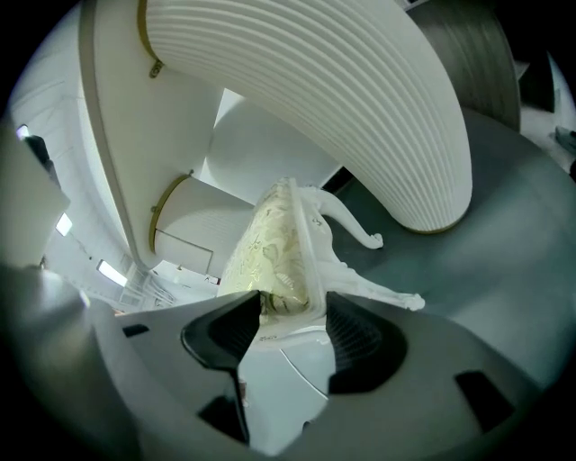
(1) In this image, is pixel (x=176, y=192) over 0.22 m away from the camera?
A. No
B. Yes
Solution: B
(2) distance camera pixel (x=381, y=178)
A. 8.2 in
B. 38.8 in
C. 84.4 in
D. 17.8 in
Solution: A
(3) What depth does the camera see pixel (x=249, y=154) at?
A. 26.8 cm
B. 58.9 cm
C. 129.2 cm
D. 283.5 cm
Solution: B
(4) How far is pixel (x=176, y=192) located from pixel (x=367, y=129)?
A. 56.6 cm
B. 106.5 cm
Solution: A
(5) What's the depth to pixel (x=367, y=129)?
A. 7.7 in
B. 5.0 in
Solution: B
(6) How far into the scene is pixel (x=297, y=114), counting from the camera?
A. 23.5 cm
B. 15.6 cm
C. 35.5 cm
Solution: B
